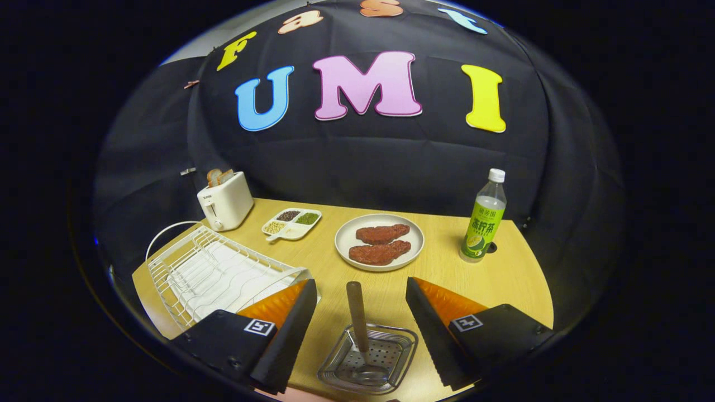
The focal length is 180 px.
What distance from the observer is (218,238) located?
433 mm

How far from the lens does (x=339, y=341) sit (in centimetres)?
18.9

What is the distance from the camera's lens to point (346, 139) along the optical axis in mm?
534

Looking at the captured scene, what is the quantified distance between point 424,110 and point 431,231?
1.295 feet

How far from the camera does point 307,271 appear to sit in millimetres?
240

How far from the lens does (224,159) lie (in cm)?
69.4

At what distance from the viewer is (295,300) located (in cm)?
10.2

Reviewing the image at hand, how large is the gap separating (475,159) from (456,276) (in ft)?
1.377

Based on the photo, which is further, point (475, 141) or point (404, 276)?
point (475, 141)

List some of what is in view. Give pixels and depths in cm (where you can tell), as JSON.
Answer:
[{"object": "white toaster", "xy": [225, 202], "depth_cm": 44.3}, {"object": "green-labelled bottle", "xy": [484, 220], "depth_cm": 26.3}, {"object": "white wire dish rack", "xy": [212, 268]}, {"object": "table", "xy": [519, 280]}, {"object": "spoon", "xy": [357, 312], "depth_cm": 14.1}, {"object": "round white plate", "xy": [415, 234], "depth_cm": 39.4}]

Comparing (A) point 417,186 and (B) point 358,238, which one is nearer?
(B) point 358,238

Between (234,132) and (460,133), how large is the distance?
89.2 cm

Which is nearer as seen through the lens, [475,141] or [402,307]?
[402,307]

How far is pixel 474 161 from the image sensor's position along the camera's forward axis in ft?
1.581

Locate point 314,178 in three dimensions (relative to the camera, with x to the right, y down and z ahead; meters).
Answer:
(-0.169, -0.124, 0.631)

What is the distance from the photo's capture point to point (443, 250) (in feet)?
1.156

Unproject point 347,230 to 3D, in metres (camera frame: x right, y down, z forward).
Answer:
(-0.034, 0.061, 0.431)

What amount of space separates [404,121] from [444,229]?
366mm
